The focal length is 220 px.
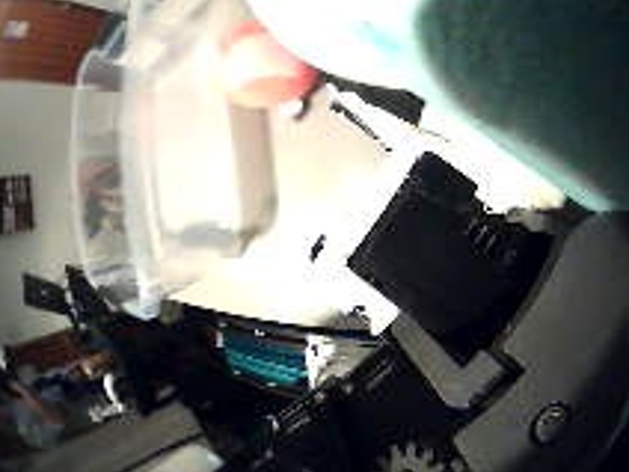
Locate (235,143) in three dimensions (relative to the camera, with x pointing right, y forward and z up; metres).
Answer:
(-0.119, 0.312, 0.142)

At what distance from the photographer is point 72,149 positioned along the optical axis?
0.243 m

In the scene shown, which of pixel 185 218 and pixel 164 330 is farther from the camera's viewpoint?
pixel 164 330

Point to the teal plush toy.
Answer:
[502,19]

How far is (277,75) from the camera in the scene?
0.186 m

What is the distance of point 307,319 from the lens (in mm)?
330

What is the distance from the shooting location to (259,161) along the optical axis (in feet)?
0.998

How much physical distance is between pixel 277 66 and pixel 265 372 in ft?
1.785

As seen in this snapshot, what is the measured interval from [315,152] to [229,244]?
0.181 metres

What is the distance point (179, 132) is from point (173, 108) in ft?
0.098

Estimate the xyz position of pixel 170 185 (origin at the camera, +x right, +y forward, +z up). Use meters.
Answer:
(-0.157, 0.208, 0.053)

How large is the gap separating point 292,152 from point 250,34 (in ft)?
0.508

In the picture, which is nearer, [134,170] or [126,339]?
[134,170]

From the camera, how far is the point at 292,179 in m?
0.292

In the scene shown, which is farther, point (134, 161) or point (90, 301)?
point (90, 301)

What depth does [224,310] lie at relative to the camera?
396 mm

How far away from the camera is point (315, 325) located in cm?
32.5

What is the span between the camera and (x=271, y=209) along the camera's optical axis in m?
0.313
